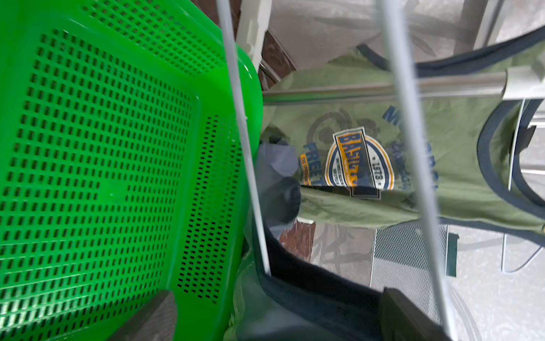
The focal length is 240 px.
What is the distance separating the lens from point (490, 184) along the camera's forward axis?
400 millimetres

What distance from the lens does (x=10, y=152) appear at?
0.681ft

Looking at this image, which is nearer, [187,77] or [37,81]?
[37,81]

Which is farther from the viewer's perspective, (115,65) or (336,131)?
(336,131)

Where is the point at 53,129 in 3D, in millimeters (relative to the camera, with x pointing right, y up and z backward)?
(-209, 37, -232)

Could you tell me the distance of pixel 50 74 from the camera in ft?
0.733

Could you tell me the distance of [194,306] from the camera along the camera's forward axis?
13.06 inches

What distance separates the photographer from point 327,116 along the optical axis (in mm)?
476

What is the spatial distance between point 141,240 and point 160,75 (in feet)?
0.650

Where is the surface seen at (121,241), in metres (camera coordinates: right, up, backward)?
(-0.179, -0.078, -0.290)

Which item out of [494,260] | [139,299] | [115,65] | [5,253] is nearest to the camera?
[5,253]

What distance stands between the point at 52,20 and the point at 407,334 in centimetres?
33.1

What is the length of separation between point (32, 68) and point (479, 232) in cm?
95.0

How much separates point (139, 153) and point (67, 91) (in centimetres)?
8.8

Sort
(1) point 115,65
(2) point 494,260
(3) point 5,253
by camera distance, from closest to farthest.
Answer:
(3) point 5,253, (1) point 115,65, (2) point 494,260

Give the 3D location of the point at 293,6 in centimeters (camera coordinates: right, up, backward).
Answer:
(4.2, 30.6, -47.2)

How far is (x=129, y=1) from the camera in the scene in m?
0.217

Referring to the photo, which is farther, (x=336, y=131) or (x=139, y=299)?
(x=336, y=131)

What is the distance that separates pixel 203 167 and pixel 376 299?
0.890 feet

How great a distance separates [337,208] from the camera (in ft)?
1.668

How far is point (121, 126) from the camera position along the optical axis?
0.277 meters

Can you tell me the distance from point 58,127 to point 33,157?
32mm

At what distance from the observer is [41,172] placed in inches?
8.87
